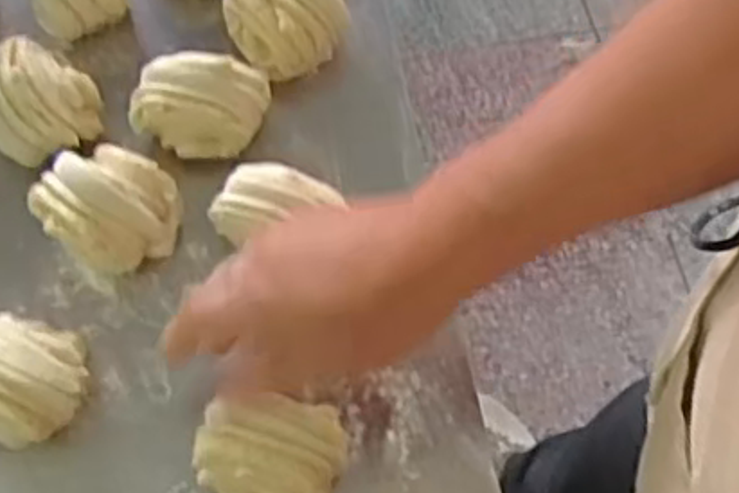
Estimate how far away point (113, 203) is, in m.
0.552
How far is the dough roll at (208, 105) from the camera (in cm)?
60.8
